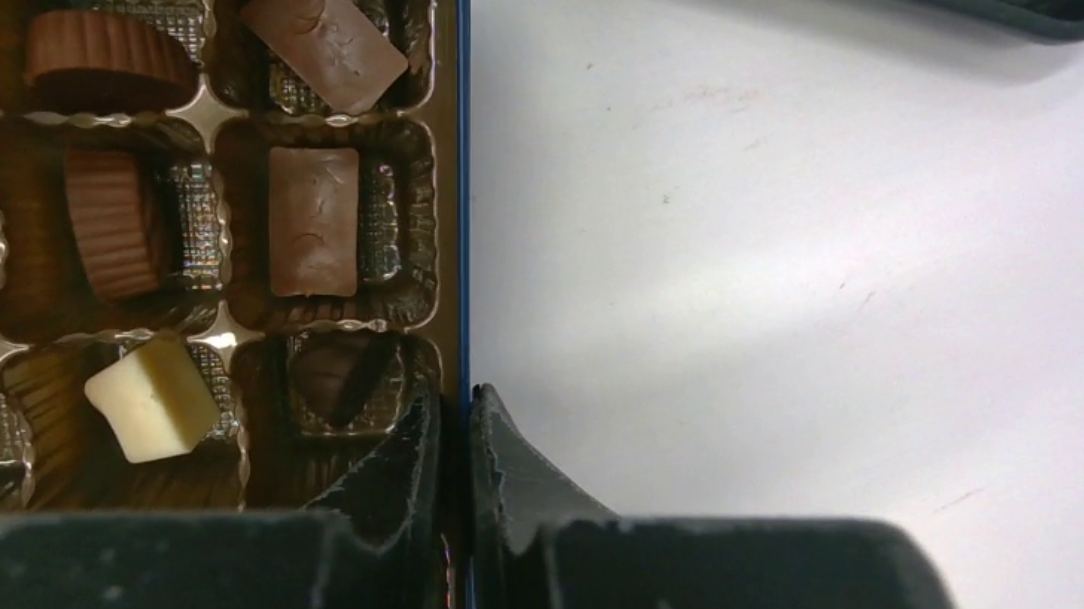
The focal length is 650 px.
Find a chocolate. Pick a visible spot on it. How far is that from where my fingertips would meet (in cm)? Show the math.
Where the fingertips would meet: pixel (457, 396), depth ≈ 15.0 cm
Chocolate: pixel (303, 17), depth ≈ 13.7 cm
Ahead = object depth - fingertip depth = 13.7 - 15.0 = -1.3 cm
Right of the fingertips ≈ -3.3 cm
Down from the fingertips ≈ -8.2 cm
Total distance = √(ahead² + right² + down²) = √((-1.3)² + (-3.3)² + (-8.2)²) = 8.9 cm
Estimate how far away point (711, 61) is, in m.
0.19
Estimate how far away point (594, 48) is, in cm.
18.0
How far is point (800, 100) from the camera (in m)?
0.19
